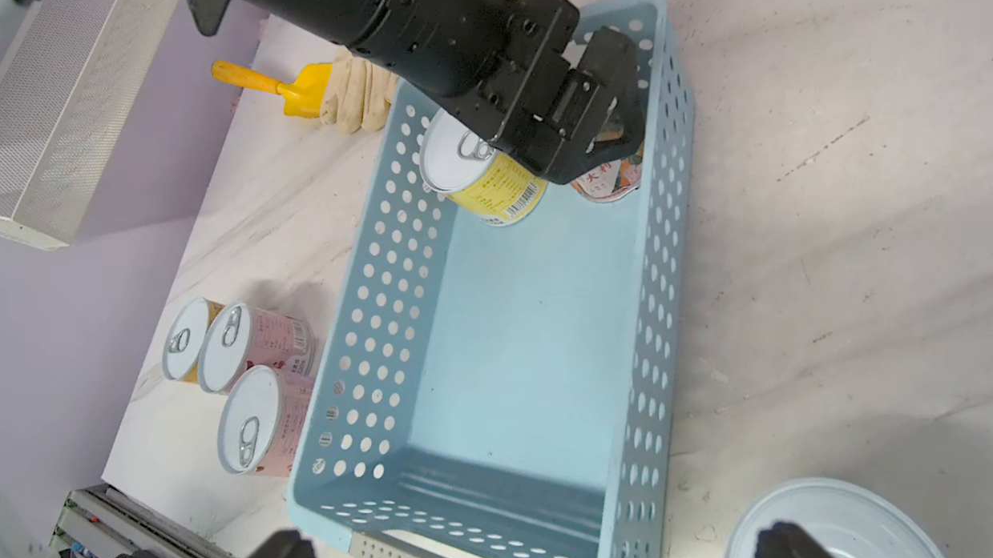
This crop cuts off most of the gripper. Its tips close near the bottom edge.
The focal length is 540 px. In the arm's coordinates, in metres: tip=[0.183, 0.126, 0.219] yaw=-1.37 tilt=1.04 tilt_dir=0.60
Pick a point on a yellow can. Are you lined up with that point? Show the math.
Yellow can: pixel (466, 170)
Going straight down, the gripper lands at: (778, 544)
Offset right in the image ≈ -0.145 m
Offset up in the image ≈ 0.208 m
Image right, in the arm's axes = (cos(yaw), sin(yaw)) = (cos(-1.37), sin(-1.37)) = (0.199, -0.980)
Image up, in the arm's axes = (-sin(yaw), cos(yaw)) = (0.980, 0.199)
Move = offset right · image right + offset up · image up = -0.145 · (0.199, -0.980) + 0.208 · (0.980, 0.199) = (0.175, 0.183) m
Goal = tip + move = (0.183, 0.126) + (0.175, 0.183) = (0.358, 0.309) m
Length of the move = √(0.175² + 0.183²) = 0.253 m
Lined up (within 0.02 m)? 0.253 ≥ 0.02, so no
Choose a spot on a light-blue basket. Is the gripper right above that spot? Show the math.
Light-blue basket: pixel (486, 434)
Going straight down, the gripper lands at: (778, 544)
Offset right in the image ≈ -0.169 m
Offset up in the image ≈ 0.059 m
Image right, in the arm's axes = (cos(yaw), sin(yaw)) = (cos(-1.37), sin(-1.37)) = (0.199, -0.980)
Image up, in the arm's axes = (-sin(yaw), cos(yaw)) = (0.980, 0.199)
Move = offset right · image right + offset up · image up = -0.169 · (0.199, -0.980) + 0.059 · (0.980, 0.199) = (0.024, 0.177) m
Goal = tip + move = (0.183, 0.126) + (0.024, 0.177) = (0.207, 0.303) m
Length of the move = √(0.024² + 0.177²) = 0.179 m
Lined up (within 0.02 m)? 0.179 ≥ 0.02, so no
